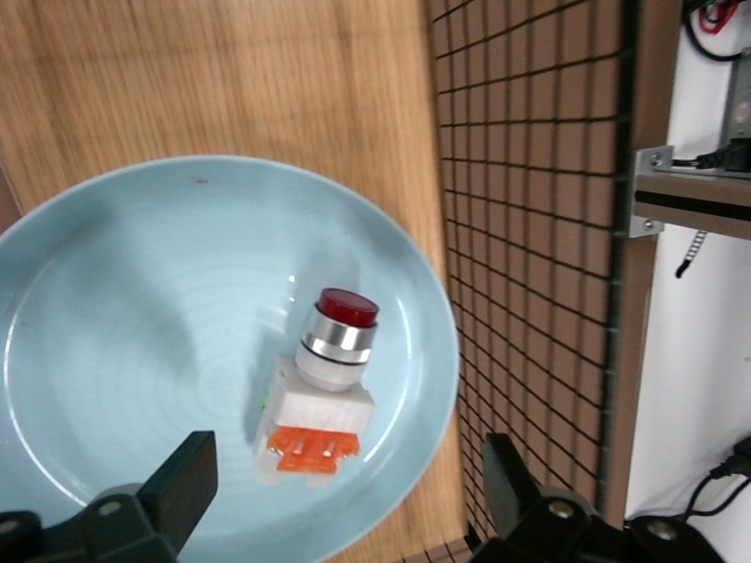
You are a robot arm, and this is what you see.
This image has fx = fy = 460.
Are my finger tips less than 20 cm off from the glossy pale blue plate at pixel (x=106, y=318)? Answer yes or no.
Yes
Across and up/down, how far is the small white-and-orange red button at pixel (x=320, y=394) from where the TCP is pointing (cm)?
1.2 cm to the left and 2.0 cm up in the gripper's own frame.
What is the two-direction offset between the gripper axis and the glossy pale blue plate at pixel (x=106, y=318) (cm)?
Aligning the claw with the glossy pale blue plate at pixel (x=106, y=318) in the tool frame takes 9.1 cm to the left and 5.0 cm up.
